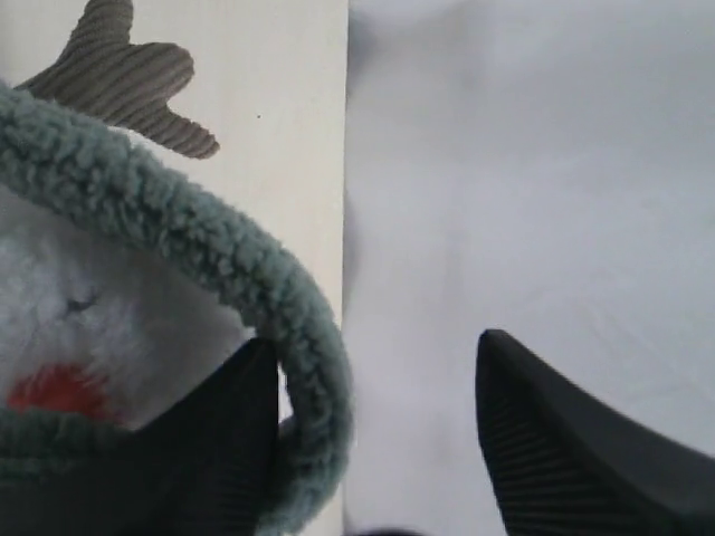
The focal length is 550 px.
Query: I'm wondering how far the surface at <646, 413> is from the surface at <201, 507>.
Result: 17.8 inches
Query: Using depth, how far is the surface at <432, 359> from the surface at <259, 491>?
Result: 17.3 inches
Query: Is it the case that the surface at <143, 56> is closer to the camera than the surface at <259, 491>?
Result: no
